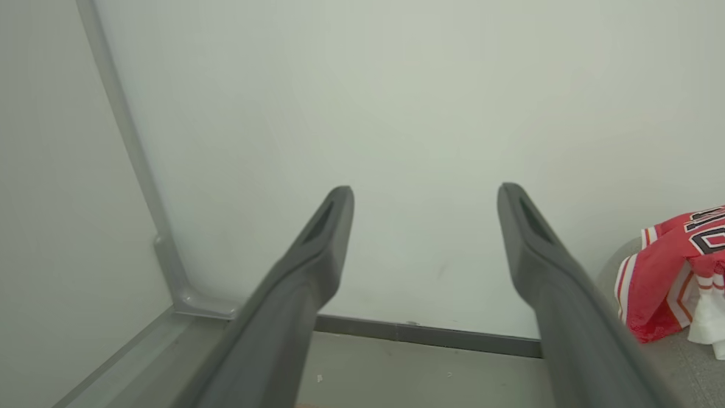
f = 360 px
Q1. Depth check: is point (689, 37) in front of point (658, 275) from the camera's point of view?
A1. no

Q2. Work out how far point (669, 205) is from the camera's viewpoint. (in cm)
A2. 46.0 centimeters

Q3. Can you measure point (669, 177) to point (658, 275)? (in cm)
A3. 24.6 centimeters

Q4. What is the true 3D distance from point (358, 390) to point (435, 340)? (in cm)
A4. 17.0 centimeters

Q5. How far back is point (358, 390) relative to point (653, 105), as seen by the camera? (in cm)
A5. 26.6 centimeters

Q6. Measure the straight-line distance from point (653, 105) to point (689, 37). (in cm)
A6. 8.8 centimeters

